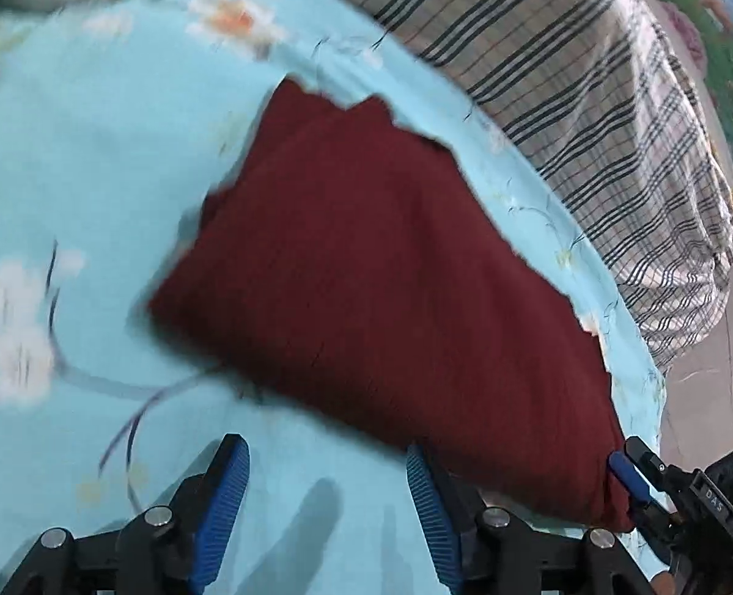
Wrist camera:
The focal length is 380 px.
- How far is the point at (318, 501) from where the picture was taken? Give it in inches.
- 4.6 in
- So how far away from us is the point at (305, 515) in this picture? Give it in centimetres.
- 11.1 cm
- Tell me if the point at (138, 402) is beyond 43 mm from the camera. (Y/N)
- Y
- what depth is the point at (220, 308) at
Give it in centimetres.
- 11.8 cm
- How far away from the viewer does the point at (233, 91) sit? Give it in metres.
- 0.204 m
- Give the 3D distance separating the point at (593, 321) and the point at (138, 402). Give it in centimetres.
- 58.2 cm
